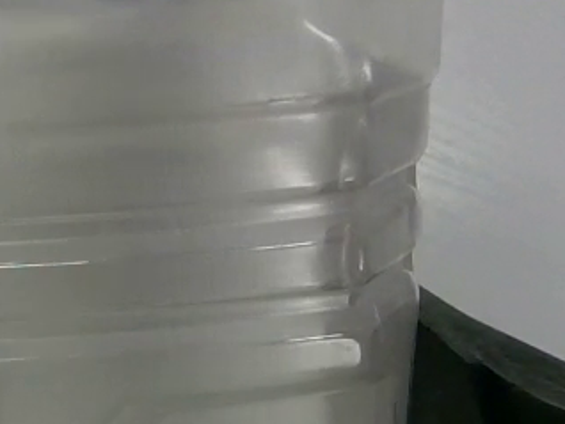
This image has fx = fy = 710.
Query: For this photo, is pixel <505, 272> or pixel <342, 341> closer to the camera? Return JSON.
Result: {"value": "pixel <342, 341>"}
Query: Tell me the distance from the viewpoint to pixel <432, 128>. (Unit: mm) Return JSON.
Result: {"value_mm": 234}
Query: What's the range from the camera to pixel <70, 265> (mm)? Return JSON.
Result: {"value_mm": 95}
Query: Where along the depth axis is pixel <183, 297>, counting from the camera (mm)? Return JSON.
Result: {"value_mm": 99}
